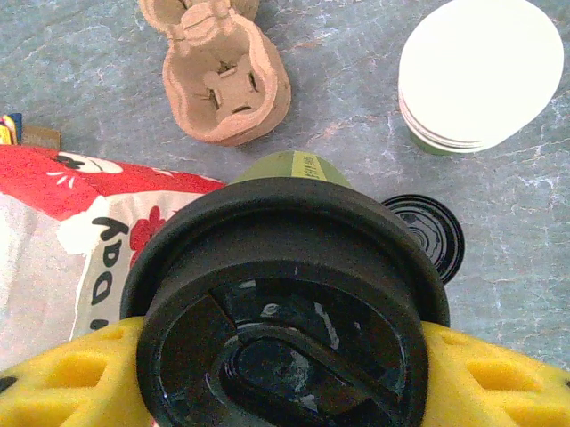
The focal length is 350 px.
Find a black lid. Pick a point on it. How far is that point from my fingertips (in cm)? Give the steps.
Where the fingertips would meet: pixel (290, 341), depth ≈ 9.3 cm
Black lid: pixel (434, 226), depth ≈ 32.0 cm
Ahead = object depth − fingertip depth = 32.0 − 9.3 = 22.7 cm
Right of the fingertips ≈ 13.4 cm
Down from the fingertips ≈ -2.1 cm
Distance = √(ahead² + right² + down²) = √(22.7² + 13.4² + (-2.1)²) = 26.4 cm
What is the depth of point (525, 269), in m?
0.323
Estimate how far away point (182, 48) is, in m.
0.332
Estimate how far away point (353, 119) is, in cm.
36.7
